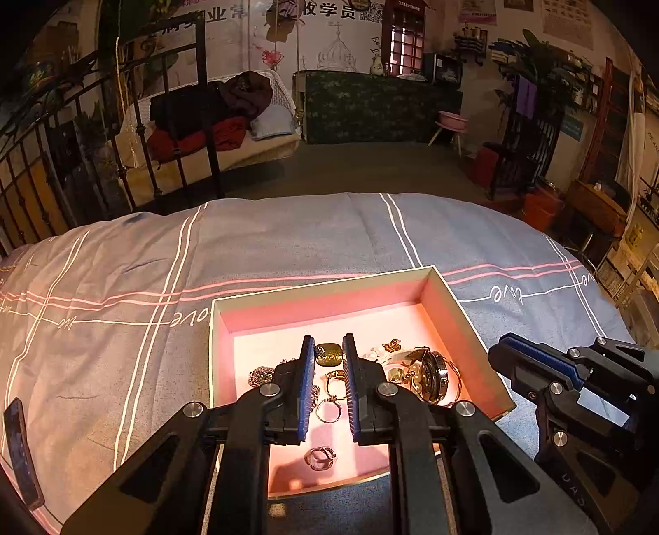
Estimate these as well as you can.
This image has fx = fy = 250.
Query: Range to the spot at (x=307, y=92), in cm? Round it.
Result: about 178 cm
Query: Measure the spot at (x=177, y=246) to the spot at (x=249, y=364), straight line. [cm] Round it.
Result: about 23 cm
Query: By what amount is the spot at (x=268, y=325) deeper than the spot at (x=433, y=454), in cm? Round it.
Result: about 18 cm
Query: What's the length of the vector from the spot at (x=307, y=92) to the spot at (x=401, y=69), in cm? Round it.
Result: about 127 cm
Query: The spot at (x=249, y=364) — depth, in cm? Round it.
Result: about 20 cm
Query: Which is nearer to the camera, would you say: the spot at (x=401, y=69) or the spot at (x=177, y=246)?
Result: the spot at (x=177, y=246)
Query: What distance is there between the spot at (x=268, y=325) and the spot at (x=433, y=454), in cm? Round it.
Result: about 19 cm
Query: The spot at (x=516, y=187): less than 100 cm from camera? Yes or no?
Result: no
